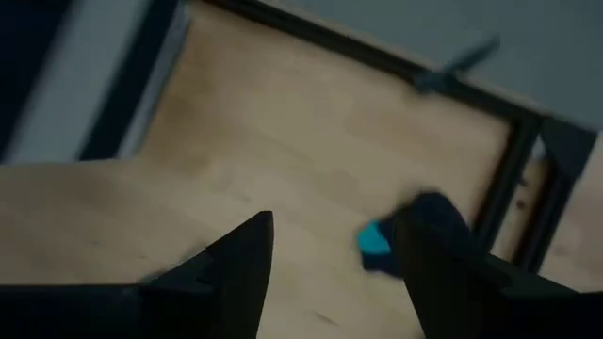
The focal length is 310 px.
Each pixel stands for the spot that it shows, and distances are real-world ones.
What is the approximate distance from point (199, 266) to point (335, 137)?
0.328 metres

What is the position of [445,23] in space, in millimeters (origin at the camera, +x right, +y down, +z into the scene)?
(176, -185, 380)

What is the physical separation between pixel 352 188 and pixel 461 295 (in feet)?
1.019

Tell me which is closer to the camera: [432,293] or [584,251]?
[432,293]

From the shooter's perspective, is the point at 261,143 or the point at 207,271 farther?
the point at 261,143

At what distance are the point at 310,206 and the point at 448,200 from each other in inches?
6.30

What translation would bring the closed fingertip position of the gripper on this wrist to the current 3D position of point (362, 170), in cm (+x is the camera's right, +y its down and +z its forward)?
(6.1, -1.8, 26.8)

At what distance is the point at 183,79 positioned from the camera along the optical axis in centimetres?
39.5

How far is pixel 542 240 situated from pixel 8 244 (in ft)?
2.150

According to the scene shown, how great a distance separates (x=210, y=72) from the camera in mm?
394

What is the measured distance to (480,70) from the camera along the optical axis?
0.369 meters

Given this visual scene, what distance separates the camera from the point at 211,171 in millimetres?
385

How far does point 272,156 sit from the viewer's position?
1.258 ft

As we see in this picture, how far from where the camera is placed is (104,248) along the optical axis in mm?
385

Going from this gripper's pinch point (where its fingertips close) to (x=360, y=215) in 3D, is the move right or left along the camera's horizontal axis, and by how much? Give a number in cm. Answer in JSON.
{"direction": "right", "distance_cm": 5.8}

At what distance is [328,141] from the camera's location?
382mm

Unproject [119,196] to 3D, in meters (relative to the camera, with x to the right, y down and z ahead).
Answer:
(-0.237, 0.033, 0.389)

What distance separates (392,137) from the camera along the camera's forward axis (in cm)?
37.9

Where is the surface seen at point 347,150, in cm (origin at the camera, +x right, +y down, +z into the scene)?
(5.3, -2.5, 38.0)

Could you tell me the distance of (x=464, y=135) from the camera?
1.230 ft

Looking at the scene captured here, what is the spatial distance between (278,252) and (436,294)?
12.31 inches

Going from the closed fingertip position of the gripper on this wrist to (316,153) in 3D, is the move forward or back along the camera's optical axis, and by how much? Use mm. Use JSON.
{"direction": "forward", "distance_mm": 272}

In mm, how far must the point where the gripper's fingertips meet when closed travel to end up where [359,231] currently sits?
274

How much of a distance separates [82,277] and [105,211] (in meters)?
0.088

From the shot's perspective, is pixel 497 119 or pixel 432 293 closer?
pixel 432 293
